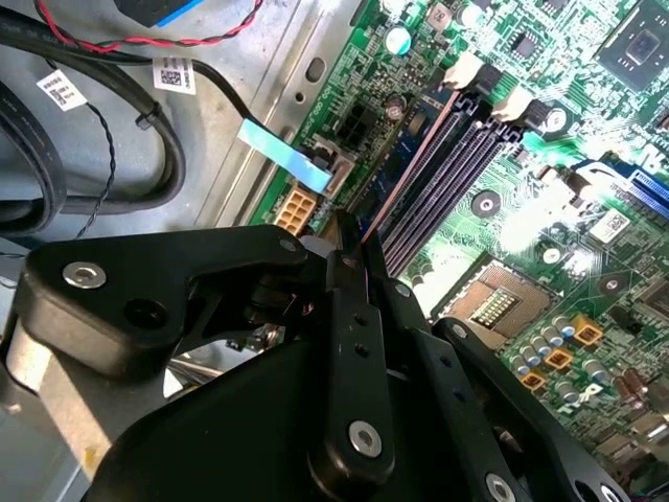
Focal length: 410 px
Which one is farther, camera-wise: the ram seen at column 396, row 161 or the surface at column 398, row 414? ram seen at column 396, row 161
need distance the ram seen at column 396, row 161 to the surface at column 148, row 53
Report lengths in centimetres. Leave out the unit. 9.8
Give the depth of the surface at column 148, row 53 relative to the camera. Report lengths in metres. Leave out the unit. 0.149
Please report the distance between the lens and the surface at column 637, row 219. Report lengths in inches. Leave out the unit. 6.8
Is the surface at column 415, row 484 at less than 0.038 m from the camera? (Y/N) N
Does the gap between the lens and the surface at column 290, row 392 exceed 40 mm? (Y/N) Y
